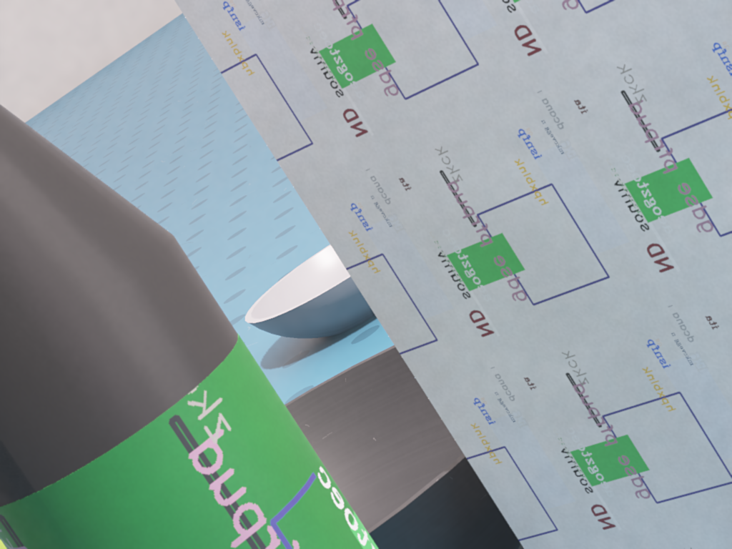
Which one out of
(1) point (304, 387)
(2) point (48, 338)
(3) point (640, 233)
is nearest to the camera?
(2) point (48, 338)

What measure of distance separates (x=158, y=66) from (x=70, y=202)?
9.244 ft

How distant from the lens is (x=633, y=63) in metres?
0.462

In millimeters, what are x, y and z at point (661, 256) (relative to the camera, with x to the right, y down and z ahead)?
(60, -4, 483)

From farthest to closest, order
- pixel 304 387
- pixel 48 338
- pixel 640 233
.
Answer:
pixel 304 387 > pixel 640 233 > pixel 48 338

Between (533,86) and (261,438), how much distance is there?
0.093 m

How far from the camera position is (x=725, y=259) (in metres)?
0.474

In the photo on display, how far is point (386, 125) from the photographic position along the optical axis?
0.506 metres

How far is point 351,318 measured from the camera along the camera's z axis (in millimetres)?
981

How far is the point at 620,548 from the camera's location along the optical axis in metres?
0.531

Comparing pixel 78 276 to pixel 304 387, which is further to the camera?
pixel 304 387

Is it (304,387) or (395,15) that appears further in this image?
(304,387)

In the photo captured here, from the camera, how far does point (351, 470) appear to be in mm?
697

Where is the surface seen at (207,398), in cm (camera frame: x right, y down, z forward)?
(-2.9, 2.3, 43.8)

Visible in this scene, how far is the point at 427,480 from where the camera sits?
681 millimetres

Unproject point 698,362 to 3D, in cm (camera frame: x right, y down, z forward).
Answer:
(6.9, 1.8, 49.2)

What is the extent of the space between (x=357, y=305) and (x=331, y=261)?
0.080 meters

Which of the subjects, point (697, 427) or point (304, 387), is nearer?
point (697, 427)

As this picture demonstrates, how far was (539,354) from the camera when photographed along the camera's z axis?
1.689 ft

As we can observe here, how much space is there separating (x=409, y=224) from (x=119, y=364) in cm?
10.6

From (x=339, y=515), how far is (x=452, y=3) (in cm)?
10.6

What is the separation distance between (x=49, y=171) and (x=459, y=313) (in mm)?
117

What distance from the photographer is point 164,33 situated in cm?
389.8
